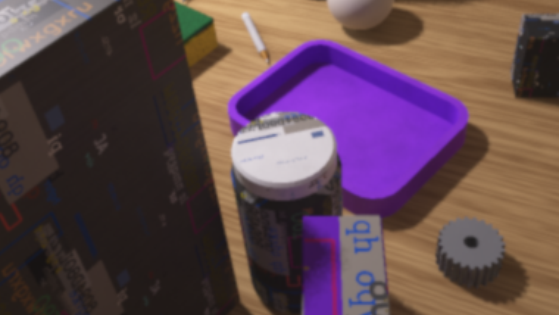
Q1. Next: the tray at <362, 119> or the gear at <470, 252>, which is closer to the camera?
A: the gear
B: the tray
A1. A

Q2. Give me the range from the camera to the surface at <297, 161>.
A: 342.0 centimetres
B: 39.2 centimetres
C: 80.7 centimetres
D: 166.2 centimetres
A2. B

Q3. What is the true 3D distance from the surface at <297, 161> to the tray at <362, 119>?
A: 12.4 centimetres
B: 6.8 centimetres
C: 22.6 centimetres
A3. C

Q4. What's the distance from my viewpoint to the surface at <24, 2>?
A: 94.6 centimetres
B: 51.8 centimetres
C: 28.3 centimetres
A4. C

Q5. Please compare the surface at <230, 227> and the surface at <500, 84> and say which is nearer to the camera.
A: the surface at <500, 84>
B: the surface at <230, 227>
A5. B

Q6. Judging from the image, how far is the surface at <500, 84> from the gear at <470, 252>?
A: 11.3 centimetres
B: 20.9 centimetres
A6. B

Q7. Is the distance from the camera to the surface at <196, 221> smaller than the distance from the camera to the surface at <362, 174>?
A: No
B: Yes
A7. B

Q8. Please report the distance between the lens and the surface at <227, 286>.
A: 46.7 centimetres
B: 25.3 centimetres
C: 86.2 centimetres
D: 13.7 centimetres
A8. A

